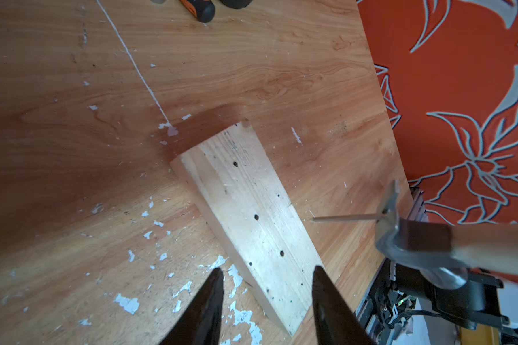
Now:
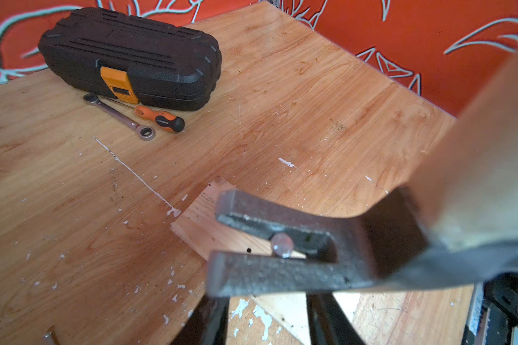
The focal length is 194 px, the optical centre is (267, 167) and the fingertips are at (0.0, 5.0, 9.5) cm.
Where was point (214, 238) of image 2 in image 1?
[227, 191]
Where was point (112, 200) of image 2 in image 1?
[74, 60]
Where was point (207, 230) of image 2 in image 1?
[221, 179]
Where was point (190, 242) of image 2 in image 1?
[201, 186]
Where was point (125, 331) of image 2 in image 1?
[69, 257]
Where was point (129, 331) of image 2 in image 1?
[76, 259]
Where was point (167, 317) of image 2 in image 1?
[133, 254]
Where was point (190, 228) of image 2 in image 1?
[203, 167]
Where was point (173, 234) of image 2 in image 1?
[170, 161]
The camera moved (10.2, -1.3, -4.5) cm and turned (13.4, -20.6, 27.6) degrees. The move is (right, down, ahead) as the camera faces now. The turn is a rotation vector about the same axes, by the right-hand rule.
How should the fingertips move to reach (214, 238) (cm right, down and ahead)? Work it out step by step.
Same point in image 1: (227, 191)
Lens distortion: small
With the camera's turn undone = (227, 191) rotated by (-13.4, 20.6, -27.6) degrees = (323, 238)
Disparity in x = 323 - 214 = 109 px
Pixels from centre = 323 - 267 = 56 px
Depth = (focal length * move right - pixels from centre * move ahead) / disparity = (194 * 10.2 - 56 * (-4.5)) / 109 = (1978.8 - (-252)) / 109 = 2230.8 / 109 = 20.5 cm
Right of the camera ~ -5.7 cm
Down from the camera ~ 7.1 cm
From the fingertips = (right, down, depth) - fingertips = (-5.7, 7.1, 20.5) - (0.0, 5.0, 9.5) = (-5.7, 2.1, 11.0) cm
Would the fingertips close on that exact spot? no
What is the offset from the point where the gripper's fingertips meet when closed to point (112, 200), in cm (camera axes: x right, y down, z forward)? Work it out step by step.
Same point in image 1: (74, 60)
Lens distortion: small
With the camera's turn undone = (74, 60) rotated by (-13.4, 20.6, -27.6) degrees = (173, 188)
Disparity in x = 173 - 112 = 61 px
Pixels from centre = 173 - 267 = -94 px
Depth = (focal length * move right - pixels from centre * move ahead) / disparity = (194 * 10.2 - (-94) * (-4.5)) / 61 = (1978.8 - 423) / 61 = 1555.8 / 61 = 25.5 cm
Right of the camera ~ -20.5 cm
Down from the camera ~ 4.1 cm
From the fingertips = (right, down, depth) - fingertips = (-20.5, 4.1, 25.5) - (0.0, 5.0, 9.5) = (-20.5, -0.9, 16.0) cm
Would the fingertips close on that exact spot? no
